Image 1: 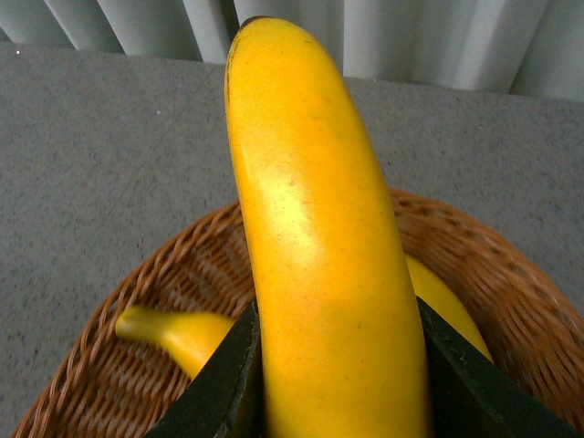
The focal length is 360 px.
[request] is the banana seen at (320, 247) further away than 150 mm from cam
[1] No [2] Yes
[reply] 1
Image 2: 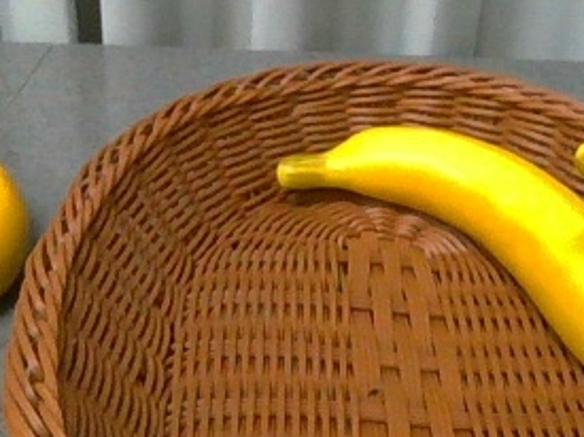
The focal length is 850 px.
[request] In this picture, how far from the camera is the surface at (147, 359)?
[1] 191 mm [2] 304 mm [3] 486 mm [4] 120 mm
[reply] 2
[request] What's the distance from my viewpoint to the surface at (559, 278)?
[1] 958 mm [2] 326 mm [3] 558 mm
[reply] 2
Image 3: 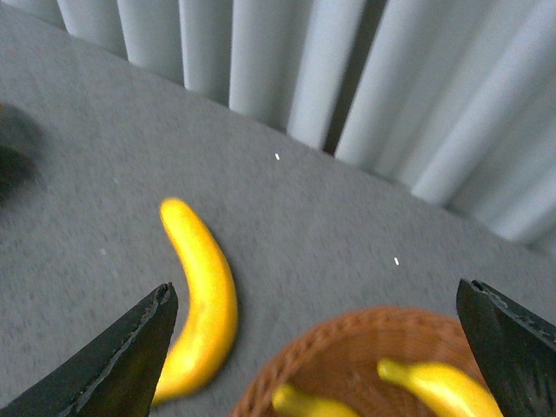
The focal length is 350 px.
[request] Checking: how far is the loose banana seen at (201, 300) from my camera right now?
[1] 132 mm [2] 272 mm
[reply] 2
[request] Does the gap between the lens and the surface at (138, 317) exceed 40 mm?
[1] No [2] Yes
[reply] 2
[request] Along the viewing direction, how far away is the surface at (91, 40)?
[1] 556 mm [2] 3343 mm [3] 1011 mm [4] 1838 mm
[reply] 1
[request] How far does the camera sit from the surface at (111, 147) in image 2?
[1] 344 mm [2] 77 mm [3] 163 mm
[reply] 1
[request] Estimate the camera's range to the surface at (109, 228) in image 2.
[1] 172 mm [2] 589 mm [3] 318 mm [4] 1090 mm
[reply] 3
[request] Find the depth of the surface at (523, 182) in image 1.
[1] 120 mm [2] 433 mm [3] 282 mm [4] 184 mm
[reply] 3
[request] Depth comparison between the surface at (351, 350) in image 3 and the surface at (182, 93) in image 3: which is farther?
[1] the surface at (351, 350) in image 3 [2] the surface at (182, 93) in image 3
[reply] 2
